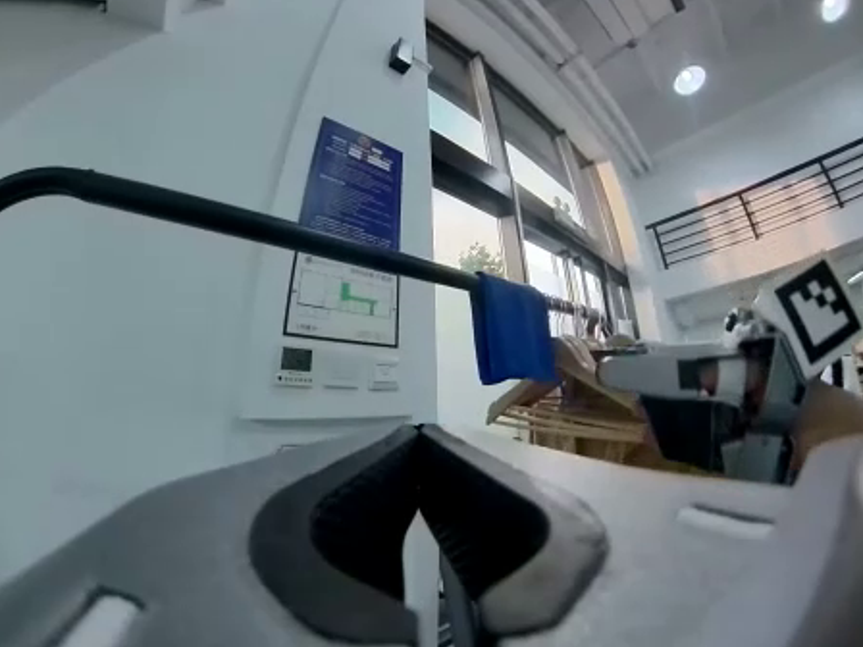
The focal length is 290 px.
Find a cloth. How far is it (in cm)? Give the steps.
Position in the image: (507, 310)
Edge pixels: (506, 280), (518, 378)
Size in pixels = √((518 − 506)² + (378 − 280)²) = 99 px
True size ≈ 12.9 cm
Depth = focal length × true size / size in pixels = 290 × 12.9 / 99 = 37.8 cm
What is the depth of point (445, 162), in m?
1.57
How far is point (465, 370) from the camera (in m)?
1.27
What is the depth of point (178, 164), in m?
0.54
